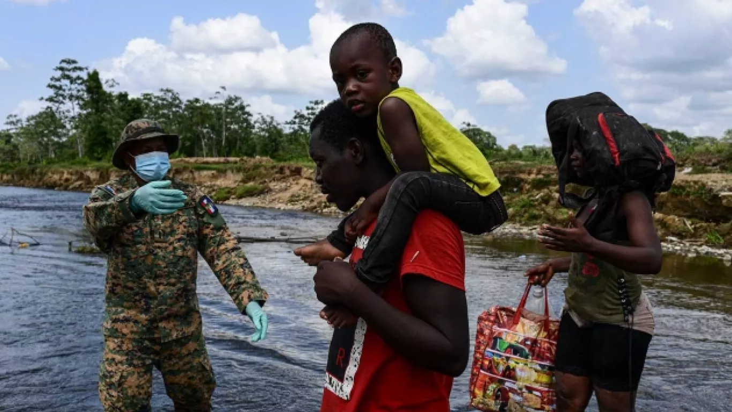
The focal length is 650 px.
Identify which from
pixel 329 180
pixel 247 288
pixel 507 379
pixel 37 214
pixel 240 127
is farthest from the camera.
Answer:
pixel 240 127

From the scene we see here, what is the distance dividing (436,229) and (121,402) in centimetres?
252

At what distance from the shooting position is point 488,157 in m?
30.4

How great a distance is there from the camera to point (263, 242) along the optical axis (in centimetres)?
1733

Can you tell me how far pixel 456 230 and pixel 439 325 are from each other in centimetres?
27

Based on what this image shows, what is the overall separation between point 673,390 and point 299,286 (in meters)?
6.24

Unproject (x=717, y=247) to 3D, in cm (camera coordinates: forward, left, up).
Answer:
(1427, -771, -90)

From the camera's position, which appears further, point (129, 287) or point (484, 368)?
point (129, 287)

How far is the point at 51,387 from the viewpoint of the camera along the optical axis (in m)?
5.78

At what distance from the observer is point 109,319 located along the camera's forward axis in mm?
3641

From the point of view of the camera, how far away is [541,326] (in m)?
3.10

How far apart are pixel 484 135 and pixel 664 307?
32223 mm

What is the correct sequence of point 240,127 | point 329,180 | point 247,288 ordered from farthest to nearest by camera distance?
point 240,127 > point 247,288 > point 329,180

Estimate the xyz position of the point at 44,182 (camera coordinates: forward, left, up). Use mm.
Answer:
(57656, 28441, 2111)

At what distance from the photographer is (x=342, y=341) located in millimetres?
1831

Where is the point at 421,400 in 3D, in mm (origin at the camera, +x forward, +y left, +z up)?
(1717, -146, -512)

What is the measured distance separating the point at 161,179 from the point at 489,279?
8.41 m

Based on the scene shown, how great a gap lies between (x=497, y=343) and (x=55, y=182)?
5921 cm

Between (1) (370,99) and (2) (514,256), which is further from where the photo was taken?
(2) (514,256)

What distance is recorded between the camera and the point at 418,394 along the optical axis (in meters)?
1.71

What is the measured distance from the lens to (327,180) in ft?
6.21

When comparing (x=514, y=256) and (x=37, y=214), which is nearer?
(x=514, y=256)

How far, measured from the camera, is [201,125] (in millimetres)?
59562
